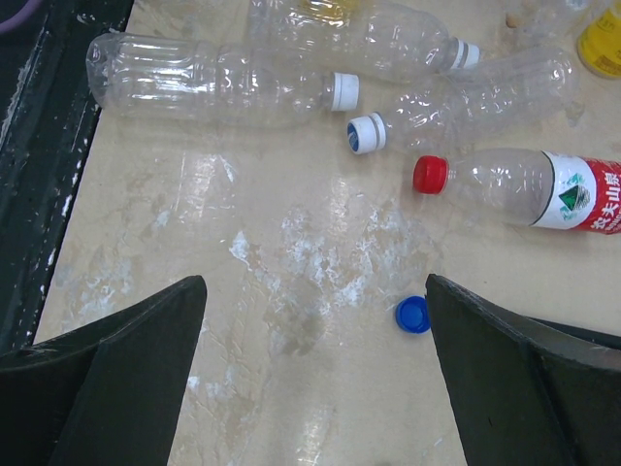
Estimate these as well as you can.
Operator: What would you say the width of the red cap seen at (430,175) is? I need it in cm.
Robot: Roughly 2.8 cm
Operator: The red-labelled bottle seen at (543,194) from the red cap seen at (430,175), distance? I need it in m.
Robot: Roughly 0.092 m
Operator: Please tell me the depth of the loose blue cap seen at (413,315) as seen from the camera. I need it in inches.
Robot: Roughly 12.7 in
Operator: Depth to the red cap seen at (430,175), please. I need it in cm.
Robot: Roughly 31.1 cm
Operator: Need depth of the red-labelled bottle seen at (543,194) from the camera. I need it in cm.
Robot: Roughly 30.5 cm
